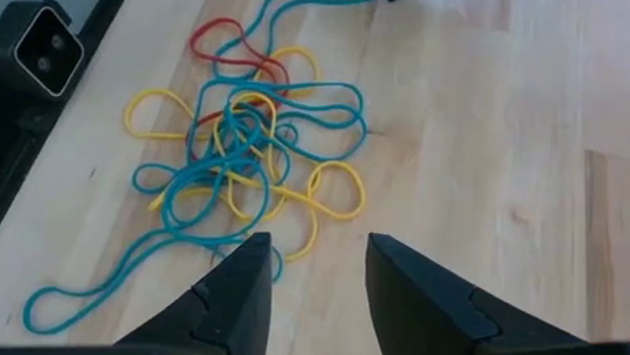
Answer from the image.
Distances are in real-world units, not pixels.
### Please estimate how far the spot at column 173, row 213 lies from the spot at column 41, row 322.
~90 mm

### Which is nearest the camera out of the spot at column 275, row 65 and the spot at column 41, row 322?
the spot at column 41, row 322

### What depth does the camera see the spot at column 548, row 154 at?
~256 mm

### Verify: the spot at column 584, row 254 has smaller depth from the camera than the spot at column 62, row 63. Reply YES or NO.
YES

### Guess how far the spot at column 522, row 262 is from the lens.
~231 mm

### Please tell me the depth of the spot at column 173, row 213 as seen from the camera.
~246 mm

